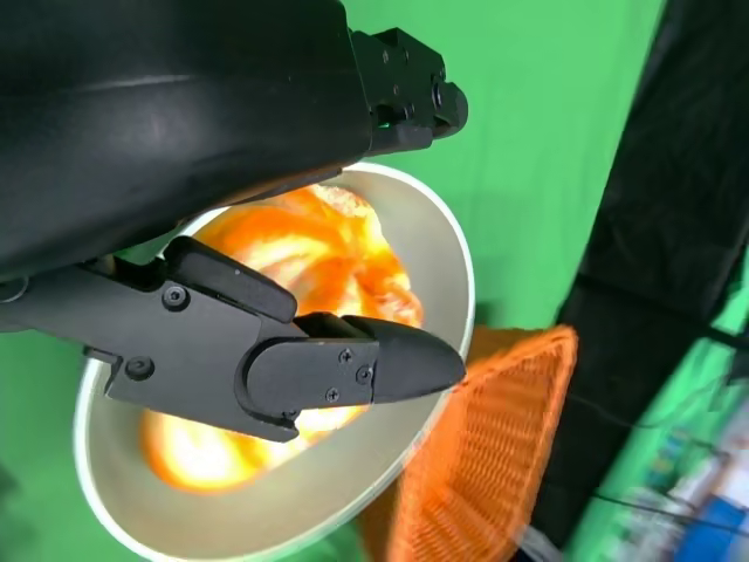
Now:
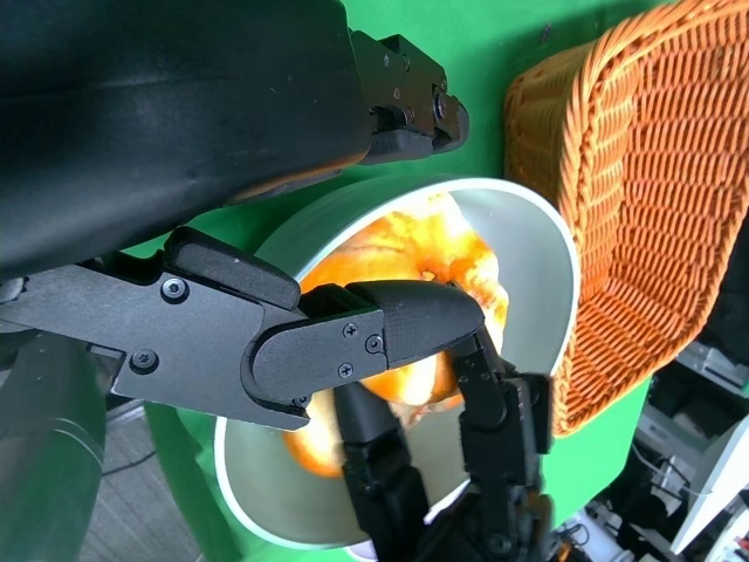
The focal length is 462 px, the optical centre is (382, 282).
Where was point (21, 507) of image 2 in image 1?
out of view
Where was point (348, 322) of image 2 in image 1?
moved
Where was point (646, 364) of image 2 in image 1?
out of view
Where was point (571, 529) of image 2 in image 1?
out of view
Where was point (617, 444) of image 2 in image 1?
out of view
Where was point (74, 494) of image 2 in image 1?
out of view
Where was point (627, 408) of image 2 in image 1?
out of view
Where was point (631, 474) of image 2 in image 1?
out of view
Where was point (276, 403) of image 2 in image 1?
on the gripper
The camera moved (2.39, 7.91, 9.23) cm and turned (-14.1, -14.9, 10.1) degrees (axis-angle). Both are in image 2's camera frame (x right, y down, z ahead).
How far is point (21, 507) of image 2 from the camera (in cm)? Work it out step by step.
Match in image 1: out of view, so can't triangulate
Depth by eye: about 32.9 cm
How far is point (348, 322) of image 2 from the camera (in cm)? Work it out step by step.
Match in image 1: it moved, so can't triangulate
Depth by eye: about 10.6 cm
